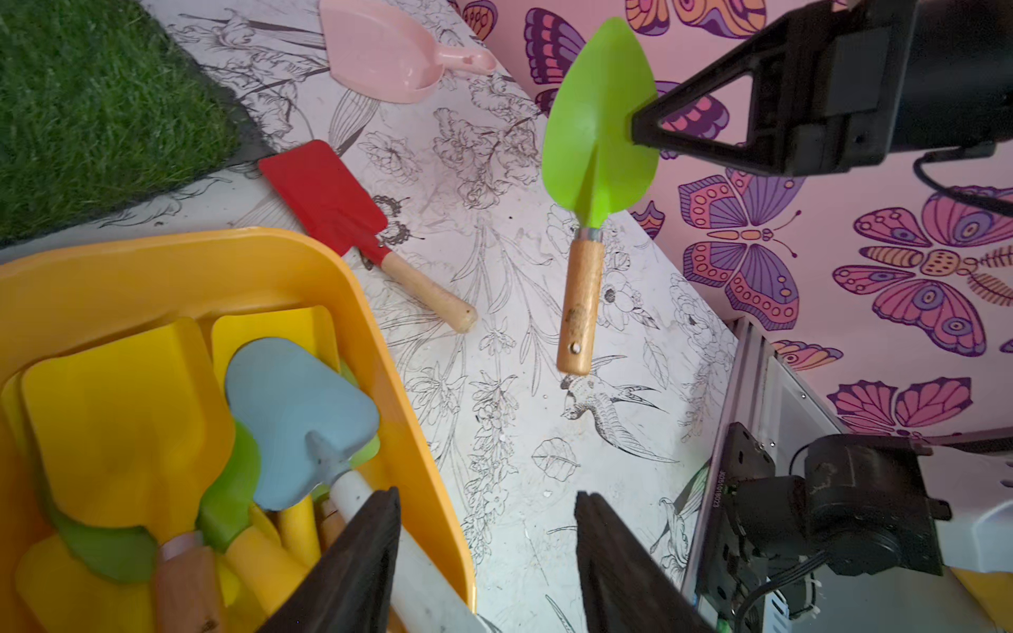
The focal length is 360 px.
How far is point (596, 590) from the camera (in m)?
0.09
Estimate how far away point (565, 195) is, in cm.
22.5
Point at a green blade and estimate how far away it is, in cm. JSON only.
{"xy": [230, 481], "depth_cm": 17.6}
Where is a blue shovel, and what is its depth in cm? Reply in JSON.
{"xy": [296, 418], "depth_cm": 20.4}
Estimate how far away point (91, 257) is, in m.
0.16
